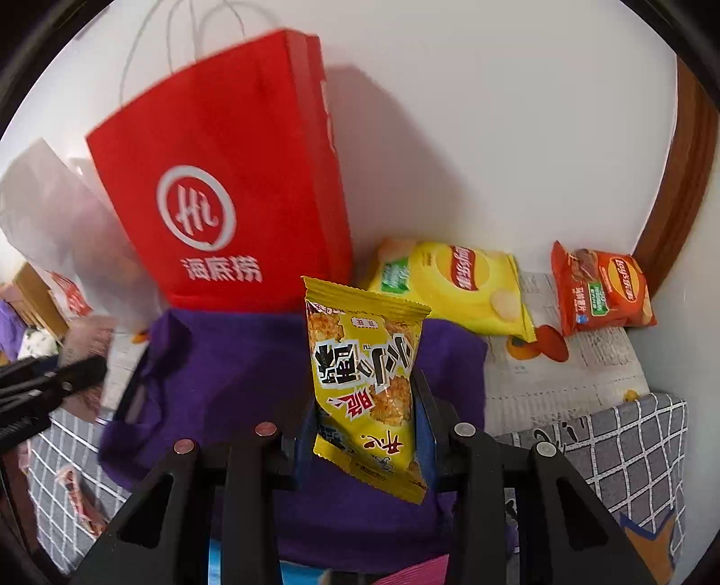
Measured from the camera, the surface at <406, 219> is 306 mm away.
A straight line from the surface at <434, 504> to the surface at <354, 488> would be 61 mm long.
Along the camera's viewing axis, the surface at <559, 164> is 227 mm out.
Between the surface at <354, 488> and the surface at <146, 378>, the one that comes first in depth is the surface at <354, 488>.
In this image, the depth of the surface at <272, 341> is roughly 267 mm.
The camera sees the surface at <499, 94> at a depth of 186 mm.
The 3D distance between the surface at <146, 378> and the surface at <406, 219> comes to 344 mm.
